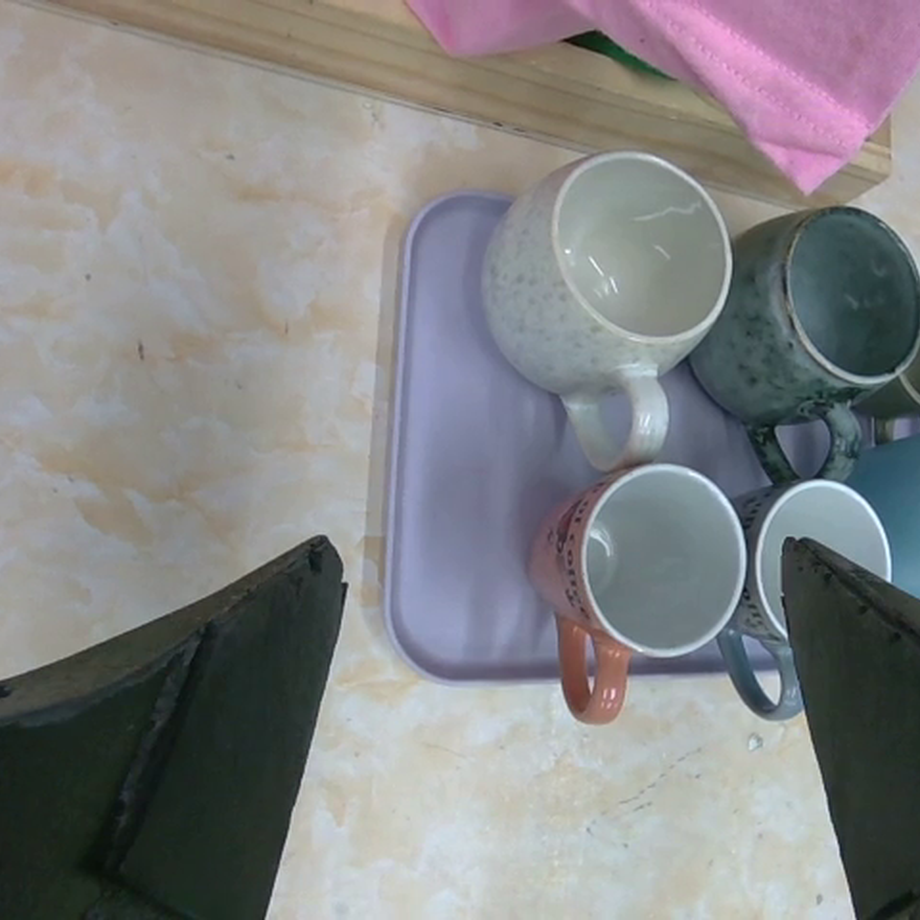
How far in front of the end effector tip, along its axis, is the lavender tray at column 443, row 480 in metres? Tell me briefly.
Approx. 0.126 m.
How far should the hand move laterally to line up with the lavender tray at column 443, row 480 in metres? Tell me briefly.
Estimate: 0.053 m to the left.
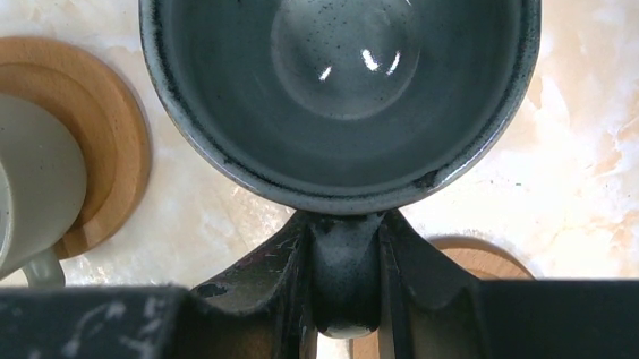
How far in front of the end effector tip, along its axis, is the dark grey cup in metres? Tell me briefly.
Approx. 0.033 m.
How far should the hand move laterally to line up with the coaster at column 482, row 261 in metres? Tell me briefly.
Estimate: 0.054 m to the right.
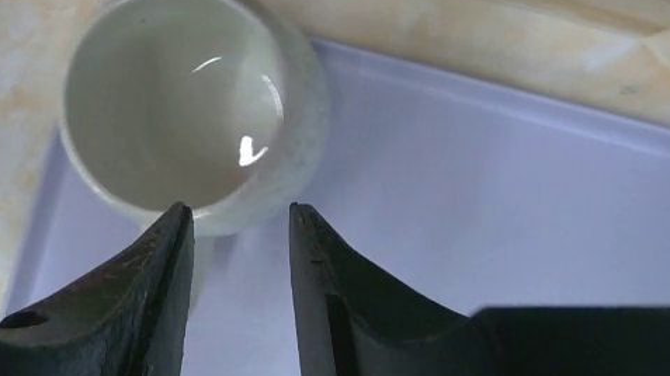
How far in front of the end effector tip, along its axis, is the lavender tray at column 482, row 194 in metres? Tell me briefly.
Approx. 0.056 m.
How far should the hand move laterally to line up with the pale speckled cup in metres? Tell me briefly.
Estimate: 0.026 m to the left.
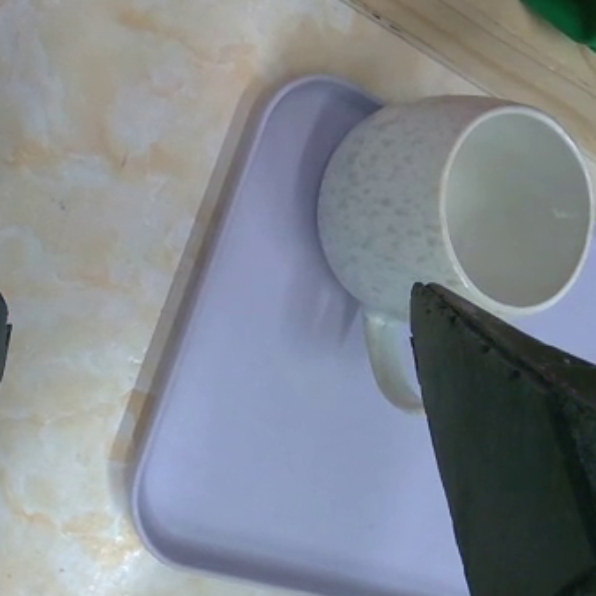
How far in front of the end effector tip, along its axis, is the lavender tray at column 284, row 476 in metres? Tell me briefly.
Approx. 0.027 m.
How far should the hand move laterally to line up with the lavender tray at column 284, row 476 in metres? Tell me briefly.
Estimate: 0.035 m to the right.
